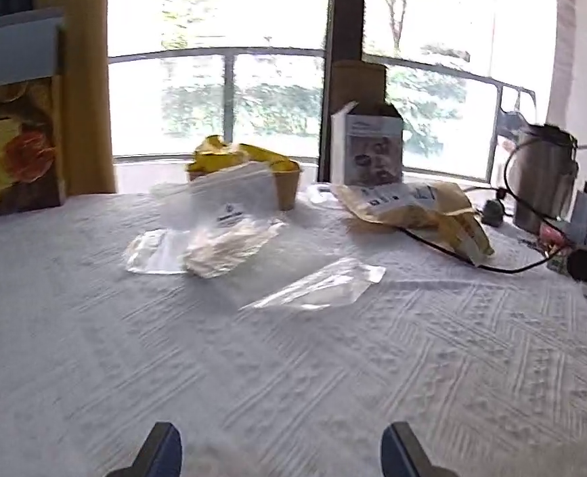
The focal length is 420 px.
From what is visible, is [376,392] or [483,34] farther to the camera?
[483,34]

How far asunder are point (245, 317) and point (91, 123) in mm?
540

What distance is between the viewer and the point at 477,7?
2.173 meters

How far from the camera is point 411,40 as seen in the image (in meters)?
2.248

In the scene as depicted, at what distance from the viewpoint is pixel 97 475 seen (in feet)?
0.536

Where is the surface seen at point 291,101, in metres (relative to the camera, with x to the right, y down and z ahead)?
(-0.007, -0.784, 2.289)

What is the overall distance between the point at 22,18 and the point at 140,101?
182.8cm

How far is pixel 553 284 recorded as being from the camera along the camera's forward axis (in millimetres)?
402

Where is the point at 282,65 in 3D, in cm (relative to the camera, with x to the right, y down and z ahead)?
(-5.3, -98.3, 221.3)

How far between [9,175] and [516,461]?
71.6 cm

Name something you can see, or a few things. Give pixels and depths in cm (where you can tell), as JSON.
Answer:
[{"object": "flat clear bag", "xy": [319, 284]}, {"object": "white-clothed table", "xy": [285, 376], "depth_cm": 24.9}, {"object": "torn yellow wrapper", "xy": [420, 206], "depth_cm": 51.9}, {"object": "small carton", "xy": [366, 145], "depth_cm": 59.4}]

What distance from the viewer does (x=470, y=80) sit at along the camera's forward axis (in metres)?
2.218

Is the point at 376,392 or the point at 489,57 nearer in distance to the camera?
the point at 376,392

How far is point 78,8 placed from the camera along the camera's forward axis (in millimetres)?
573

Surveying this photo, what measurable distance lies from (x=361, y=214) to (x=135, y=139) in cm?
218.3

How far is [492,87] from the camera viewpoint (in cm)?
221.4

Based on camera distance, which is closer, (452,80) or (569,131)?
(569,131)

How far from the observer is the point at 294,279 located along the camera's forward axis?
380mm
